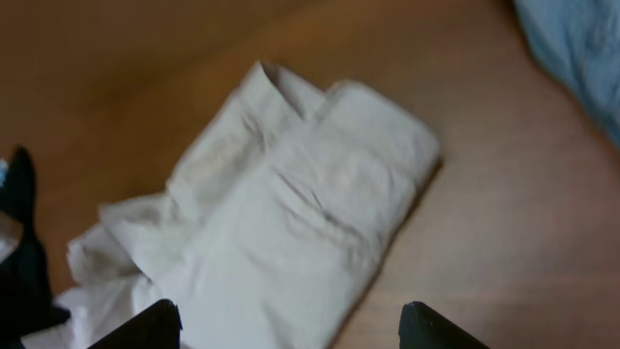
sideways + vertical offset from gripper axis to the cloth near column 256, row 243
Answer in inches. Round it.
1 in left, 4 in down.

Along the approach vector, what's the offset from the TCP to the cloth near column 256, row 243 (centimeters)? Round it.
19 cm.

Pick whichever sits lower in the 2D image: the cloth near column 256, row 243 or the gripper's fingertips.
The gripper's fingertips.

